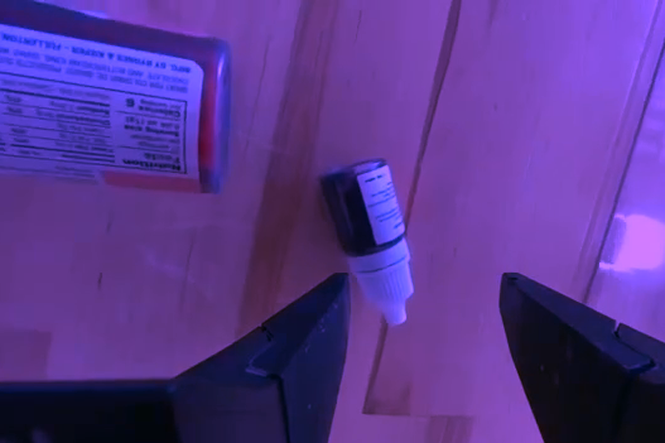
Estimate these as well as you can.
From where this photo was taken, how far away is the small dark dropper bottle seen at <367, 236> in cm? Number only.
11.1

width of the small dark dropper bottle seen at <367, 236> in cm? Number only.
1.8

